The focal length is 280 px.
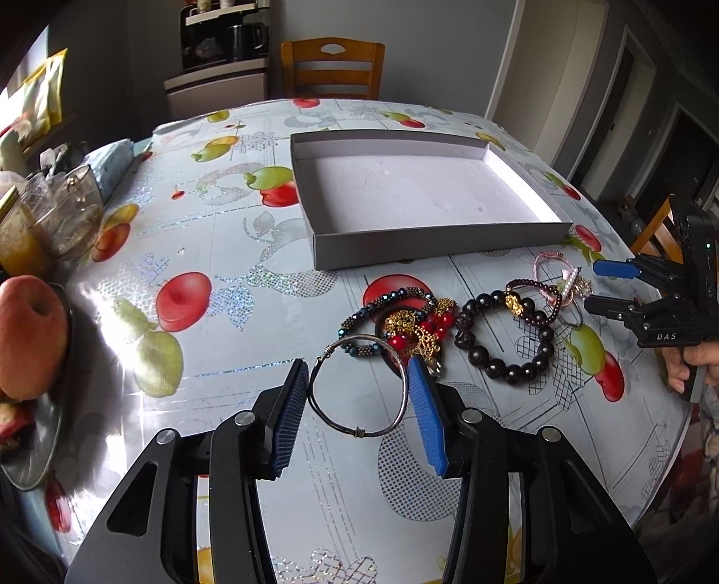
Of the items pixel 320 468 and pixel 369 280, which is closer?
pixel 320 468

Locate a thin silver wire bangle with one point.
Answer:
(360, 389)

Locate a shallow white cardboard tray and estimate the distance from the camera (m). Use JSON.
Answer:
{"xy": [432, 241], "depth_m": 0.208}

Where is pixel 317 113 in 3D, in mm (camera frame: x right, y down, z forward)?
(-78, -340, 428)

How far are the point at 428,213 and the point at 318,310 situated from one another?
6.07 inches

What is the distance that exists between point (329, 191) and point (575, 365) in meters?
0.289

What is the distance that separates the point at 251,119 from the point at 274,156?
0.189 m

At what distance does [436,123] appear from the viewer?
0.463 m

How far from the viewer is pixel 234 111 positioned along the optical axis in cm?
42.0

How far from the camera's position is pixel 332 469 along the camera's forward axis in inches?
5.15

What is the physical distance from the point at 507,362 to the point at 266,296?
0.183 metres

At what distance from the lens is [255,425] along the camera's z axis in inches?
2.74

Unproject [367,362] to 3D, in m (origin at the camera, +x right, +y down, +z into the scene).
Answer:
(0.005, 0.042, 0.172)

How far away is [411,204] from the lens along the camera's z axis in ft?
0.889

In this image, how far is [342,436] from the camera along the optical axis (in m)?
0.143

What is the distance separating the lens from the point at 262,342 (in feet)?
0.564

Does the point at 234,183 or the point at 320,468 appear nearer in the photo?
the point at 320,468

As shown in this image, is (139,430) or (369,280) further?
(369,280)

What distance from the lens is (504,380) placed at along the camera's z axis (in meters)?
0.165
